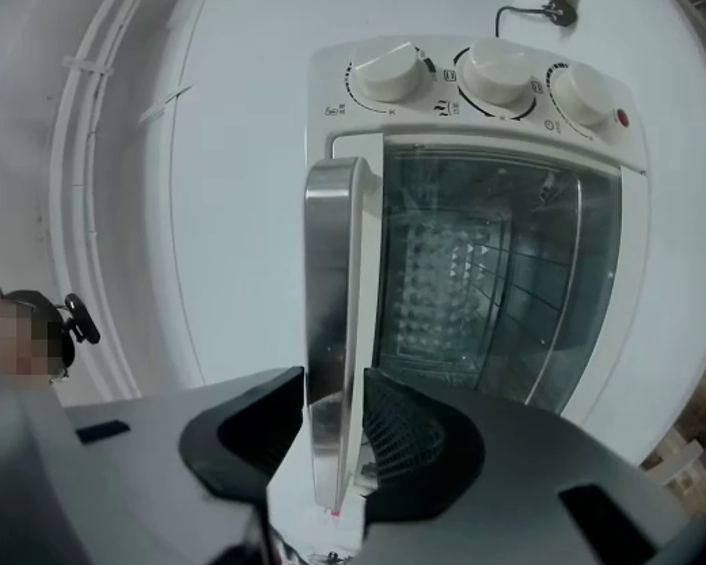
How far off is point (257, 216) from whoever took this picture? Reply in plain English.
The camera is separated from point (257, 216) by 73.1 cm.

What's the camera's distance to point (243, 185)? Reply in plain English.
The range from the camera to point (243, 185) is 70.9 cm.

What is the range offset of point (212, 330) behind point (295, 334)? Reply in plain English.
The range offset of point (212, 330) beyond point (295, 334) is 15.3 cm.

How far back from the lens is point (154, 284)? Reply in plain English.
The z-distance from the camera to point (154, 284) is 108.3 cm.

